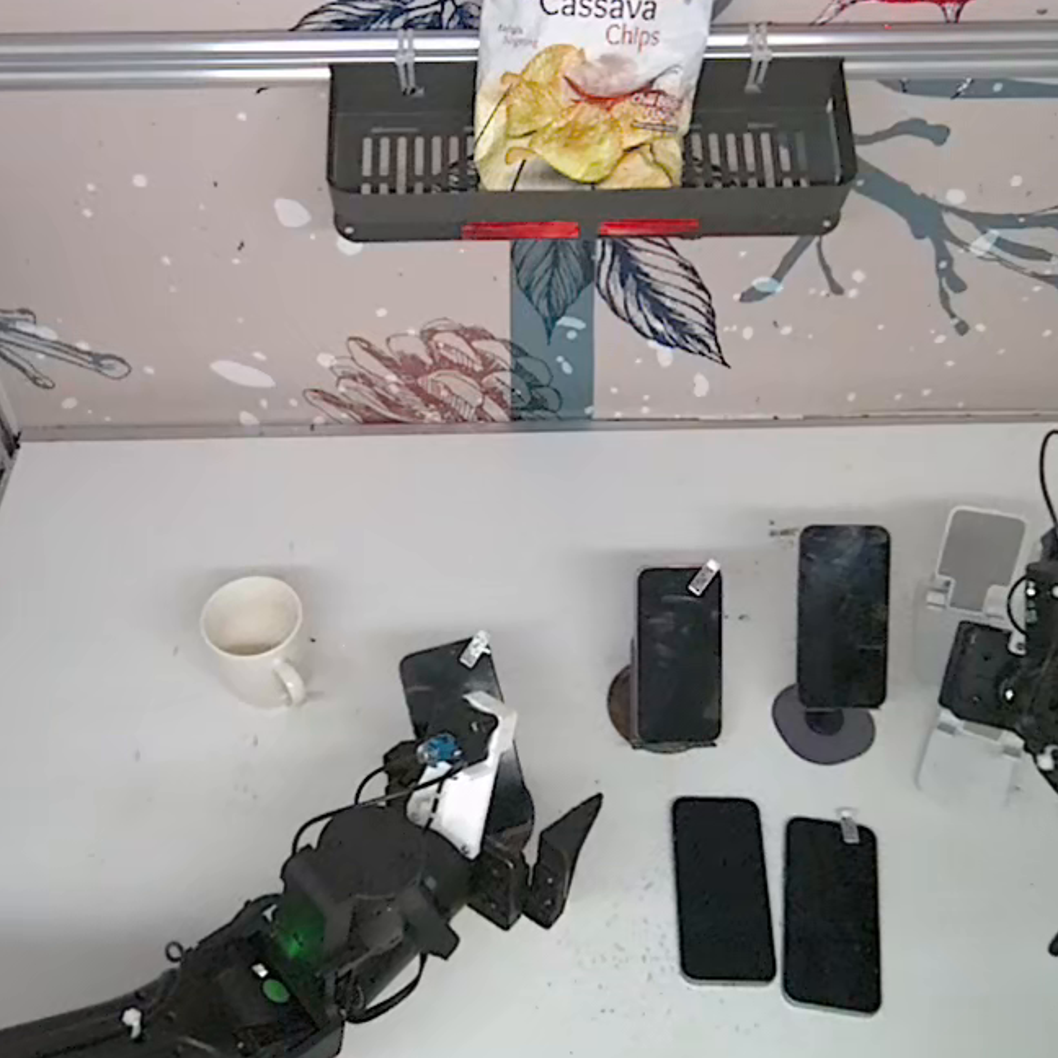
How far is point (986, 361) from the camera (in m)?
1.230
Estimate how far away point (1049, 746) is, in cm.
68.6
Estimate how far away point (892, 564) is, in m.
0.940
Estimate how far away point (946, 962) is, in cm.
88.3
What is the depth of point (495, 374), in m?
1.240
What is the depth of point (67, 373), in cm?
122.3
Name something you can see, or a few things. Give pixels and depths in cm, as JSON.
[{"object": "wooden base phone stand", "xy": [617, 694], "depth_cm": 102.1}, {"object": "grey round base stand", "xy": [828, 733], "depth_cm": 100.4}, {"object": "white ceramic mug", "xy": [252, 622], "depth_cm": 100.2}, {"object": "tall black phone", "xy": [843, 635], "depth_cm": 94.3}, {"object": "purple-edged black phone", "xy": [678, 634], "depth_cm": 95.7}]
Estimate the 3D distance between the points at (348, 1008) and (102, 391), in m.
0.773
